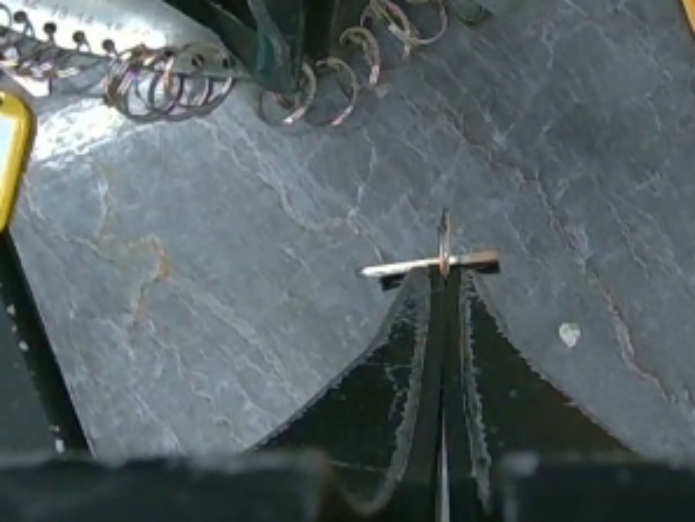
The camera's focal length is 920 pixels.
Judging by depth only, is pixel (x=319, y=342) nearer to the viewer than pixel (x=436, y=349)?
no

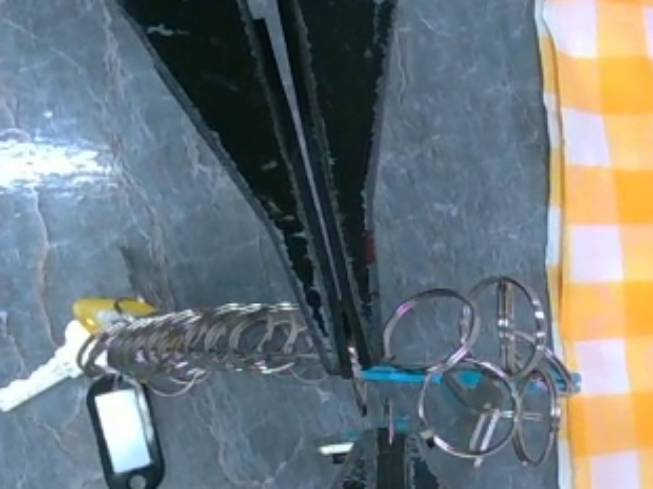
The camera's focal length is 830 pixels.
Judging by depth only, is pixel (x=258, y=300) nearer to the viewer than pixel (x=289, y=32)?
no

